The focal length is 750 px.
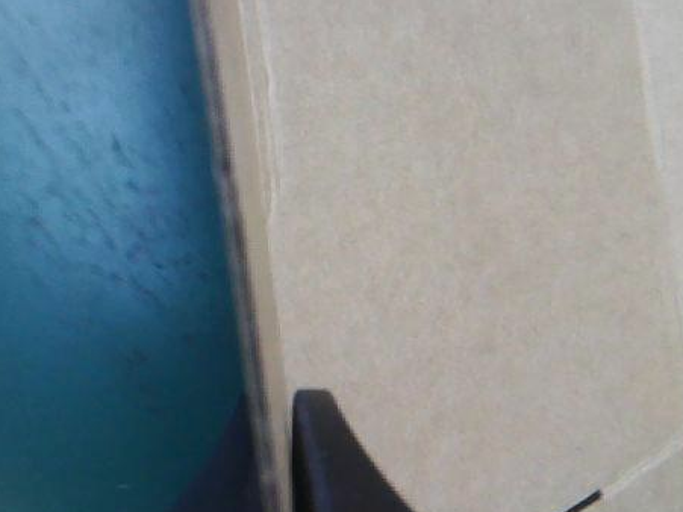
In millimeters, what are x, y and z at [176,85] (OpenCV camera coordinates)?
(-61, -63, 273)

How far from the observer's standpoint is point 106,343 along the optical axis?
26.4cm

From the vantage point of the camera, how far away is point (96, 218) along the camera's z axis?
265mm

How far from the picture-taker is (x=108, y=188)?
26.6cm

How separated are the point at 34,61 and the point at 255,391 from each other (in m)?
0.143

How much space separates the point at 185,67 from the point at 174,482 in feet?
0.499

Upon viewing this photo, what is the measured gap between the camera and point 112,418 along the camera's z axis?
0.865ft

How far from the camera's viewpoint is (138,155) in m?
0.269

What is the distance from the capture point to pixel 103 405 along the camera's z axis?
0.263 m

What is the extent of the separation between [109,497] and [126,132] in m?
0.132

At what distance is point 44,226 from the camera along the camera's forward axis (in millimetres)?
260

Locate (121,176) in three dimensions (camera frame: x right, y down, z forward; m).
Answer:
(-0.080, -0.029, 0.267)

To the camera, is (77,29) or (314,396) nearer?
(314,396)

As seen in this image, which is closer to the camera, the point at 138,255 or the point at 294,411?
the point at 294,411

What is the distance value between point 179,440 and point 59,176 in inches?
4.12

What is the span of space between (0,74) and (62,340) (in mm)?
97

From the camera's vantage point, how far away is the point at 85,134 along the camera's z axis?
0.265 m

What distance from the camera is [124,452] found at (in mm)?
264

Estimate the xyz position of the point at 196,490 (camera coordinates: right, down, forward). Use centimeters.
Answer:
(-1.7, 2.7, 8.6)

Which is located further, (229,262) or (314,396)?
(229,262)

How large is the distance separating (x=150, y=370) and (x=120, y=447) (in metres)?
0.029
